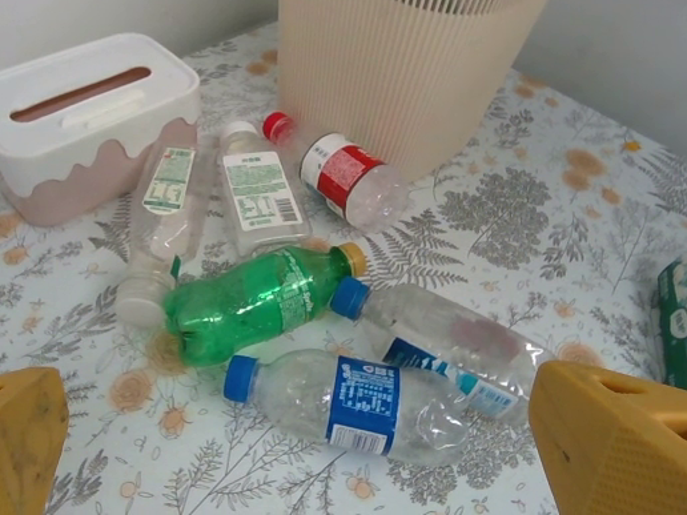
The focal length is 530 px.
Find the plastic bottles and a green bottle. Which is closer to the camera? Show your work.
Plastic bottles: at (380, 402), depth ≈ 32.5 cm
Green bottle: at (254, 305), depth ≈ 36.8 cm
Depths: 32.5 < 36.8
Closer to the camera: plastic bottles
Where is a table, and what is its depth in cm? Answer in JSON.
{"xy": [586, 222], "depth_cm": 54.1}
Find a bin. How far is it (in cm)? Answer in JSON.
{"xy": [400, 51], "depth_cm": 43.8}
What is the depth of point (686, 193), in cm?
59.3
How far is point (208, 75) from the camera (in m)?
0.654
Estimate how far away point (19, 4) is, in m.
0.537
